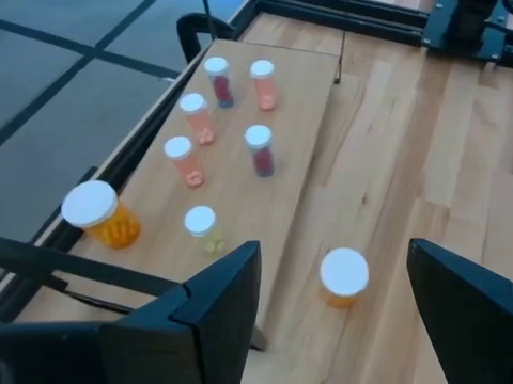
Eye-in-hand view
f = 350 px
Q: Is the white cap at <91, 201> located right or left of the gripper in the camera view?
(A) right (B) left
A: (B) left
Q: When the white cap at <91, 201> is moved to the orange bottle at <262, 69>, does it go right or left in the photo?
(A) right (B) left
A: (A) right
Q: As the frame is displayed, does the orange bottle at <262, 69> sit down or up from the white cap at <91, 201>?
(A) down (B) up
A: (B) up
